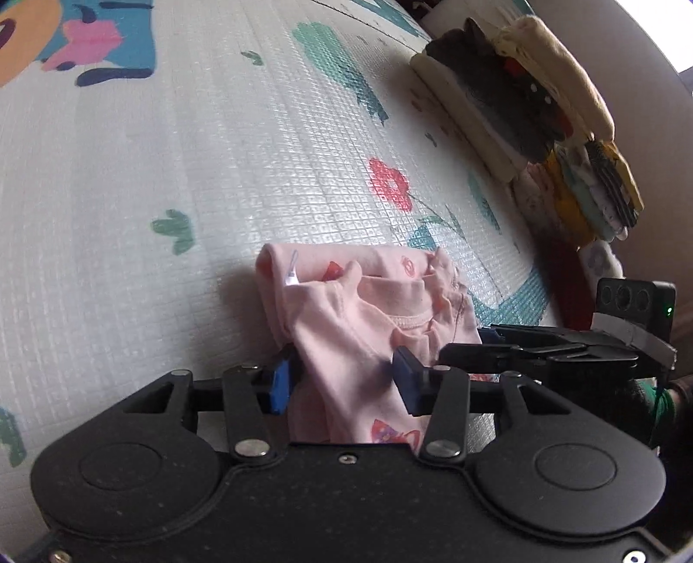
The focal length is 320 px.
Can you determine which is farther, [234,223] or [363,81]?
[363,81]

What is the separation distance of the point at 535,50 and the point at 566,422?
0.557 m

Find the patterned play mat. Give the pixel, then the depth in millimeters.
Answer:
(173, 173), 157 millimeters

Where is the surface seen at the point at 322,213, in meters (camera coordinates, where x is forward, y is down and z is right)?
(0.217, -0.046, -0.017)

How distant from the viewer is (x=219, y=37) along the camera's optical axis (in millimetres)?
218

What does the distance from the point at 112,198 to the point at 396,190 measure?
233 millimetres

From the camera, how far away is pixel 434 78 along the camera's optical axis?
501 mm

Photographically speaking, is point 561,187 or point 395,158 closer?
point 395,158

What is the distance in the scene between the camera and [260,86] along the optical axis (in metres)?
0.226

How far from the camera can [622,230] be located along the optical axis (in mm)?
492

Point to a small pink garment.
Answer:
(346, 312)

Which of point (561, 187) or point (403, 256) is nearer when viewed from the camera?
point (403, 256)

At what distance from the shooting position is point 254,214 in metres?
0.182

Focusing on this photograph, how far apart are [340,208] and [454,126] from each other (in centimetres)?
39.3

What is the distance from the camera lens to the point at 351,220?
9.13 inches

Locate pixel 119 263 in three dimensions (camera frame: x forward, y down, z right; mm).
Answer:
(126, -9, -109)

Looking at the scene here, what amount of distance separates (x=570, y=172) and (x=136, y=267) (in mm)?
687

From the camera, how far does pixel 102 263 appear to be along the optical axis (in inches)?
4.72

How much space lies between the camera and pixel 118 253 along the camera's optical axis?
0.126 metres
